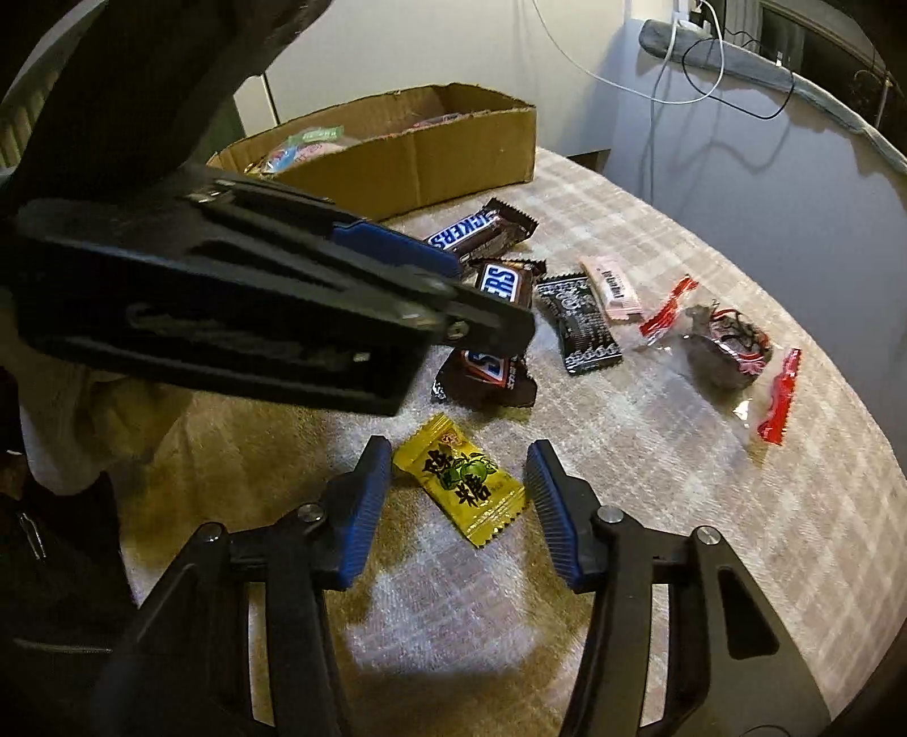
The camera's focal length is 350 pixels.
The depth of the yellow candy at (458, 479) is 117 mm.
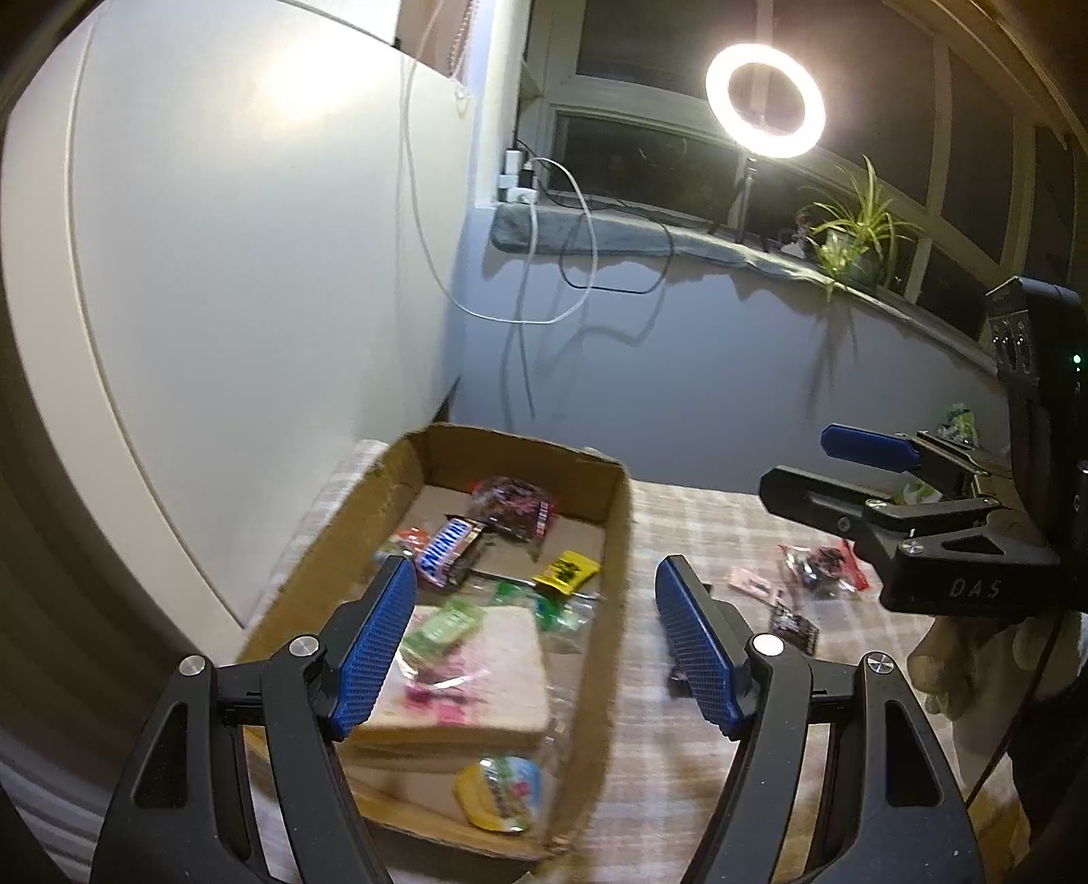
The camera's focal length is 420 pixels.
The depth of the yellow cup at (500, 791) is 148 mm.
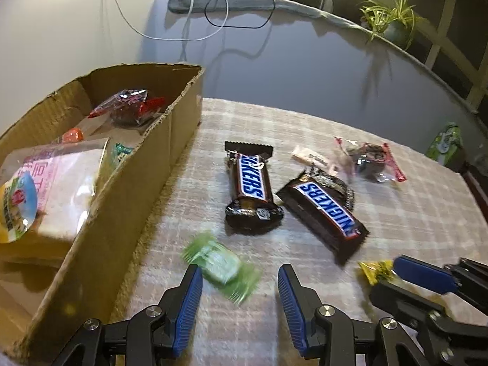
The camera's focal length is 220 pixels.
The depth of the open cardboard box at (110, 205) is 80 mm.
